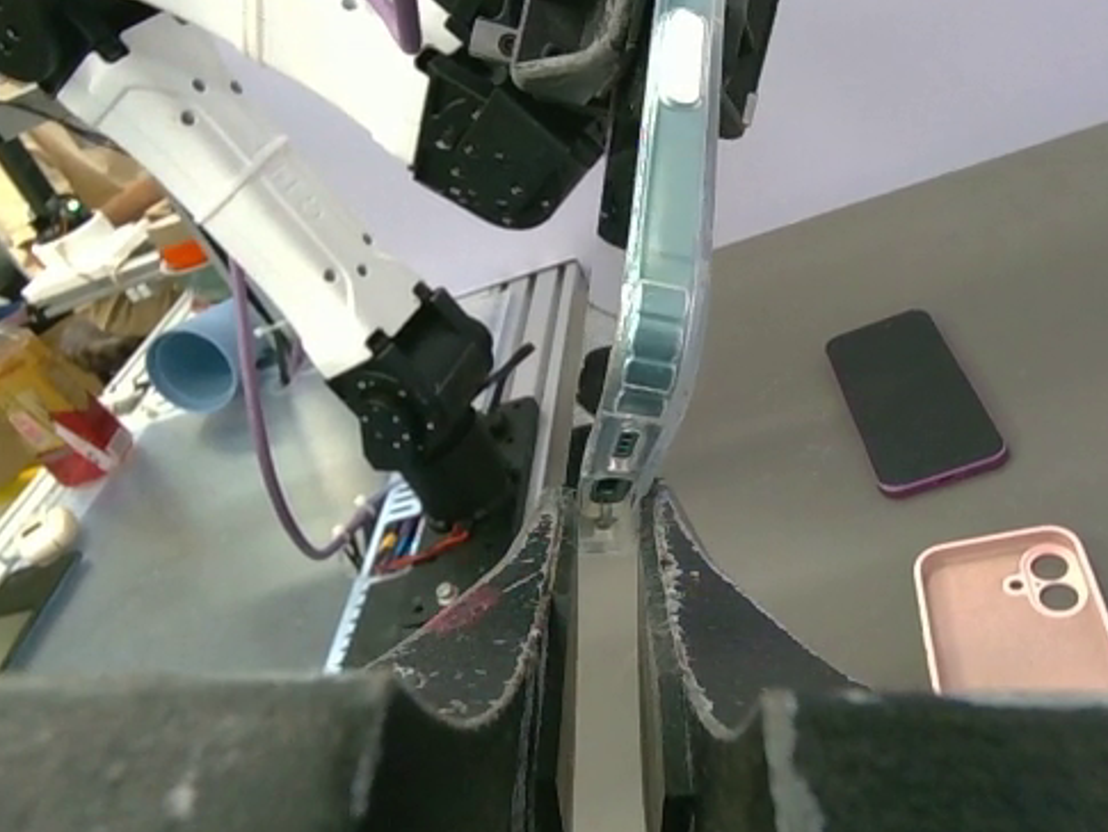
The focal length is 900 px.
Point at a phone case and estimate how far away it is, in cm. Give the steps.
Pixel: (1001, 618)
Edge pixels: (923, 636), (1104, 607)
Size in the image = √((1104 − 923)² + (636 − 607)²) = 183 px
True size ≈ 7.7 cm
Depth = focal length × true size / size in the image = 900 × 7.7 / 183 = 37.9 cm
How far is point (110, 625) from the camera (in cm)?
64.4
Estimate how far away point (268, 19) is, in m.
0.36
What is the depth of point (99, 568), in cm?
71.2
